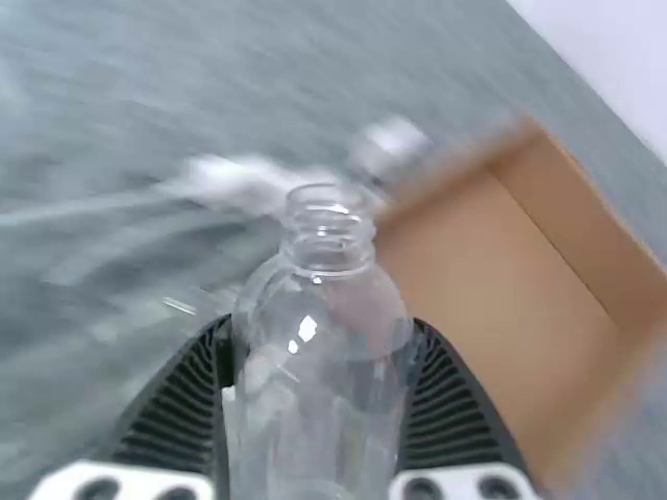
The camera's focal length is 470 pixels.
Measure pixel [124, 351] to pixel [523, 325], straight line. Answer in cm. A rough figure will do. 23cm
Which has the larger distance to the camera, pixel [391, 221] or pixel [124, 351]? pixel [391, 221]
Is pixel [419, 430] at a shallower depth than pixel [343, 79]? Return a boolean. true
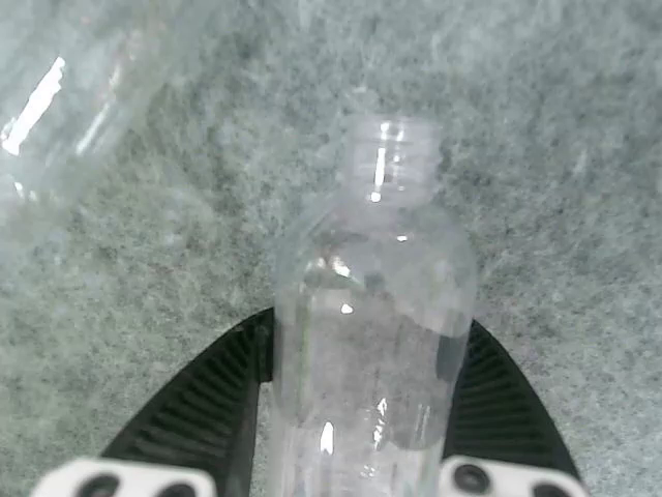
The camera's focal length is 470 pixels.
Measure pixel [98, 418] to pixel [569, 117], straight line. Answer in cm. A rough figure will do. 16cm
Which has the larger distance to the camera, pixel [98, 418] or pixel [295, 192]? pixel [98, 418]
